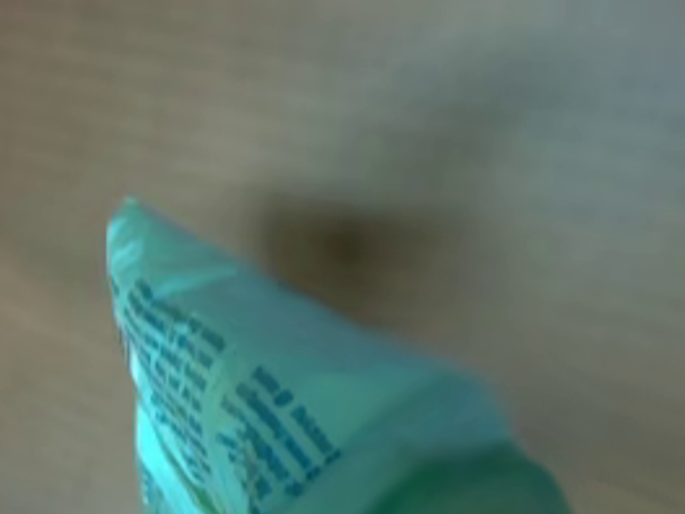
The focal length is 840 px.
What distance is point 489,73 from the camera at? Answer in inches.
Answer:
8.5 inches
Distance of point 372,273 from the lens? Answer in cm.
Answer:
22.3 centimeters
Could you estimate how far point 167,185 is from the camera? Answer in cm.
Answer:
22.9 centimeters
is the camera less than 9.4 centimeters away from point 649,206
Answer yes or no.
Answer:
no
